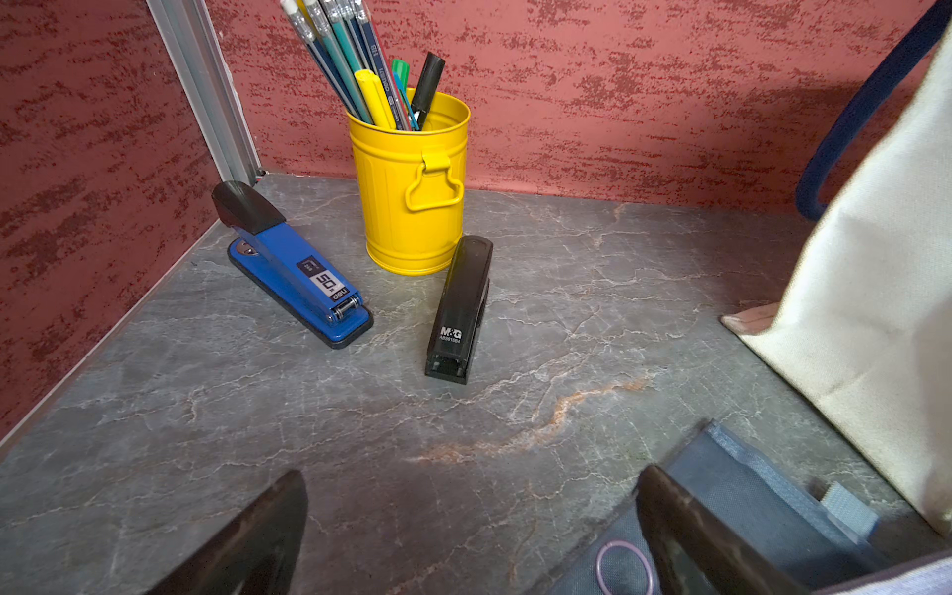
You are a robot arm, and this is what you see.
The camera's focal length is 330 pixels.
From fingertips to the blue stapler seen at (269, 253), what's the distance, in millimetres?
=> The blue stapler seen at (269, 253) lies roughly 210 millimetres from the fingertips.
